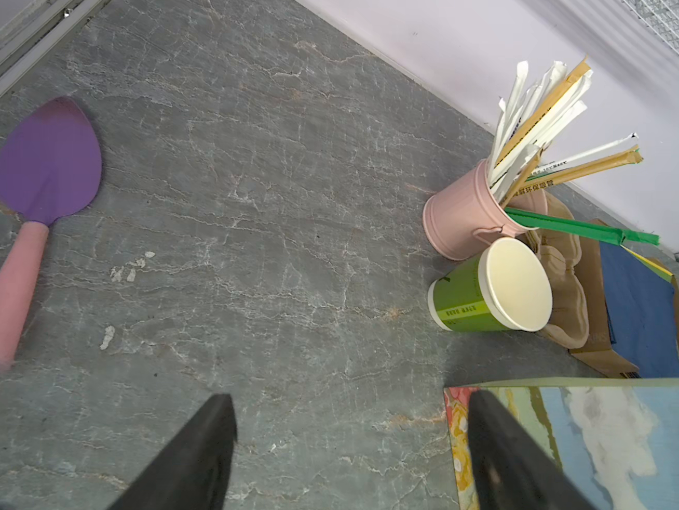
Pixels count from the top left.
Input: Quick one: tapping the purple trowel to move it nearer the green paper cup. left or right side, as seen in the image?
Output: left
Input: Would lifting the purple trowel straight up in the picture leave it on the left side of the image?
Output: yes
Input: If this photo were flipped top-to-bottom, on which side would the green paper cup appear, right or left?
Output: right
Input: Would a line sliding down from the top of the photo reach the purple trowel before the green paper cup?
Output: yes
